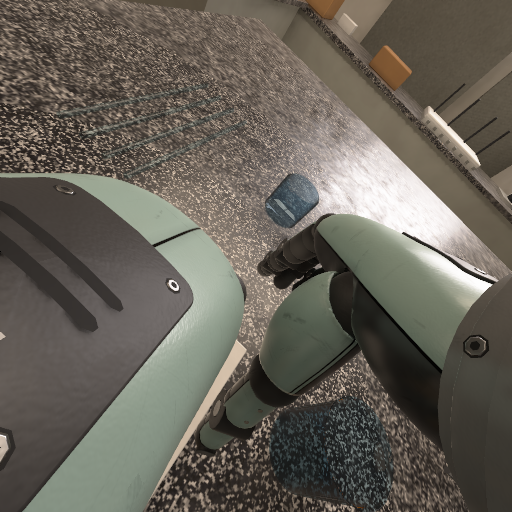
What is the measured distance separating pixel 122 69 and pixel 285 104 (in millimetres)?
612

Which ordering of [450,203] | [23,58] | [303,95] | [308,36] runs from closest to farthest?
[23,58] → [303,95] → [308,36] → [450,203]

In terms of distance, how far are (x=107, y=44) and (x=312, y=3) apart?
2.73m

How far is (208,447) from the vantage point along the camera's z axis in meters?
0.13

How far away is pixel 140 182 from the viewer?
0.51 metres

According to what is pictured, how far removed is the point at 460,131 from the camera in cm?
369.0

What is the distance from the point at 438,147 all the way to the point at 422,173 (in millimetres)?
275

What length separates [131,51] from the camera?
69.7 cm

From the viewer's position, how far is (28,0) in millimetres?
591

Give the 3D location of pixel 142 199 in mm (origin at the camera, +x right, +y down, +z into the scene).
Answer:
(-28, -14, 67)

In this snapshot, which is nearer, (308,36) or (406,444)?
(406,444)

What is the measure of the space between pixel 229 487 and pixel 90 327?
42.1 centimetres

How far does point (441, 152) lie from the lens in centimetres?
265.7

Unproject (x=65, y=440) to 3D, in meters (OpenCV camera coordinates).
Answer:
(-0.017, 0.016, 0.024)

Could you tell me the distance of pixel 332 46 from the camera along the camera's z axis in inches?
101.31

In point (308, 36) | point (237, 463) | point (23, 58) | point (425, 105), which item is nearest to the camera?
point (237, 463)

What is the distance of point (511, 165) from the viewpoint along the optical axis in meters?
3.52

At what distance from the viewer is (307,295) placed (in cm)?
9.1

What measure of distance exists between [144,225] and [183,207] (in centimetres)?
49.6

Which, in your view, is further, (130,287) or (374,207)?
(374,207)

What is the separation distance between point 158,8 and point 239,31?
0.42 metres

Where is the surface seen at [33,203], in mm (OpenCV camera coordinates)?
(-32, -7, 39)

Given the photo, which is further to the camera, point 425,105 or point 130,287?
point 425,105
